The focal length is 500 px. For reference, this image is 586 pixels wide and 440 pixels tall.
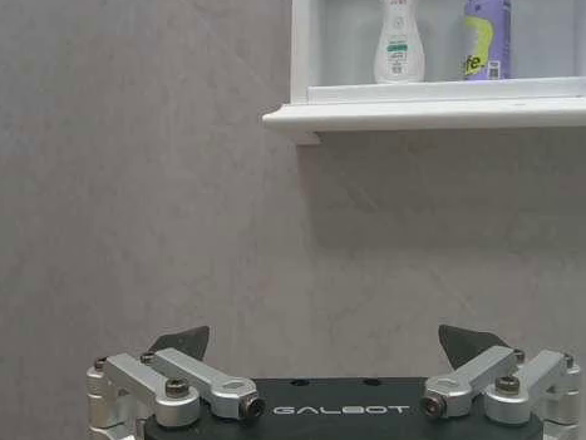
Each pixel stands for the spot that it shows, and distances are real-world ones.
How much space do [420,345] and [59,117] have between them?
54.5cm

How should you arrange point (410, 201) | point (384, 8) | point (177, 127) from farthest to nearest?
1. point (177, 127)
2. point (410, 201)
3. point (384, 8)

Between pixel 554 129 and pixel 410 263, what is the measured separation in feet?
0.673

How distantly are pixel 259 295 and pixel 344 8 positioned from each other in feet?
1.143

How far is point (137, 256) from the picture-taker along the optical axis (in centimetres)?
62.9

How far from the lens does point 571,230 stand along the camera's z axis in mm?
499

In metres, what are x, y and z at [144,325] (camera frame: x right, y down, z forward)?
(-0.188, 0.135, 0.626)

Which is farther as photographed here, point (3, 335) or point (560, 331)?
point (3, 335)

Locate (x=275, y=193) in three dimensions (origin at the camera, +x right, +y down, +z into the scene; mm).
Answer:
(-20, -30, 583)

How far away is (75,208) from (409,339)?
17.98 inches

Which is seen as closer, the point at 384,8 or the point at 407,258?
the point at 384,8

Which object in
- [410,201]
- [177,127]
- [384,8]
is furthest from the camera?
[177,127]

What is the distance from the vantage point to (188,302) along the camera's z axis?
0.611 metres

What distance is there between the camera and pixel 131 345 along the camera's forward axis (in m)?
0.633

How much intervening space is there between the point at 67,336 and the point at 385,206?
1.490 ft

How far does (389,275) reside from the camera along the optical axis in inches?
21.56

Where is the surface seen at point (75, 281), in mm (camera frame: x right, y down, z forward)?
(-288, 82, 653)

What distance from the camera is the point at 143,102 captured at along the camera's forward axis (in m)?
0.628

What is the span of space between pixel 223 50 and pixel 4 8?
336mm

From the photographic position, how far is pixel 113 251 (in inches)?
25.13

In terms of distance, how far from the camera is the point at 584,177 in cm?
49.7

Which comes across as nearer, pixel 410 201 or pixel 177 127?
pixel 410 201

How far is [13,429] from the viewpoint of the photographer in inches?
26.80
